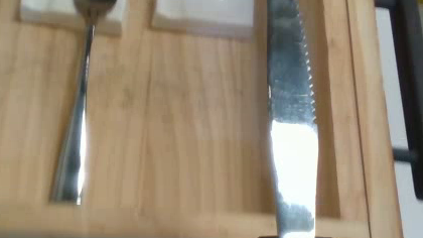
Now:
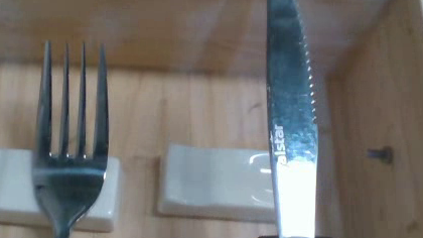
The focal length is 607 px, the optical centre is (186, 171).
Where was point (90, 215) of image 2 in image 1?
[108, 19]
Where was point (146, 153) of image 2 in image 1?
out of view
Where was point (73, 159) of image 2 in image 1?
out of view
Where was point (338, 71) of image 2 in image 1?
out of view
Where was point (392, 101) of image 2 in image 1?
out of view
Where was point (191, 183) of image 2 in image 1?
[173, 5]
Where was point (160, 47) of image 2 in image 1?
out of view
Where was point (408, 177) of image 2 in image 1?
out of view
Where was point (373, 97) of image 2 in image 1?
out of view
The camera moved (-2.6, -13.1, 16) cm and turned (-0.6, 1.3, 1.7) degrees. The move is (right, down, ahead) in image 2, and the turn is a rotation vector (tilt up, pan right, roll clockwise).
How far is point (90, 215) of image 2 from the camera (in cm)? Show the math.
In image 1: (108, 19)
Lens distortion: small
Corrected for the turn = (108, 19) rotated by (0.6, -1.3, -1.7) degrees = (89, 14)
Shift in y = 14 - 215 = -201 px
Pixels from centre = 14 - 171 = -157 px
Depth = (focal length × move down - pixels from centre × move ahead) / shift = (607 × (-13.1) - (-157) × 16) / (-201) = (-7951.7 - (-2512)) / (-201) = -5439.7 / (-201) = 27.1 cm
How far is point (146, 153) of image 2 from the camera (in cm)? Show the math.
In image 1: out of view, so can't triangulate
Depth by eye ≈ 30.8 cm
